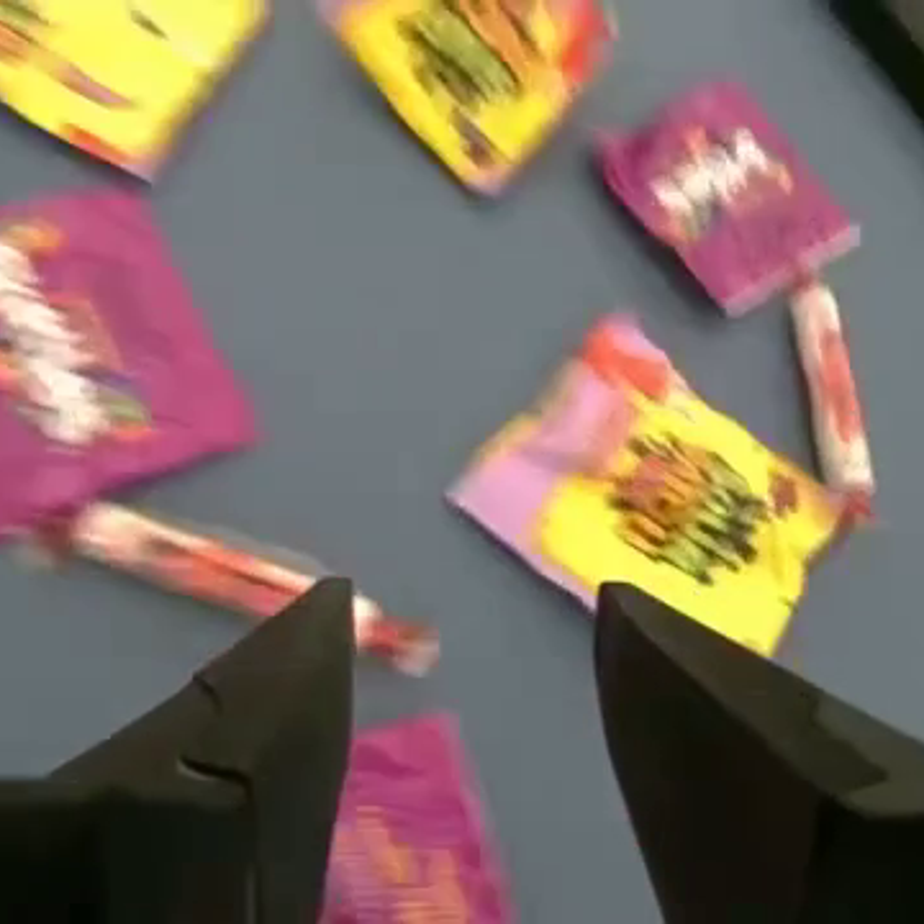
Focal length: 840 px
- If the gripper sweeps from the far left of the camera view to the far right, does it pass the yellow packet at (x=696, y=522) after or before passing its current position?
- after
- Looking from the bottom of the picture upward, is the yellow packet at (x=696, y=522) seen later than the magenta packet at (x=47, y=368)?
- no
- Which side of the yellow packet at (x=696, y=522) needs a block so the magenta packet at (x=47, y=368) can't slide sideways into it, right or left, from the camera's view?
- left
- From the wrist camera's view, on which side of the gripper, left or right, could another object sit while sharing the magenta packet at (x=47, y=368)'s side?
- left
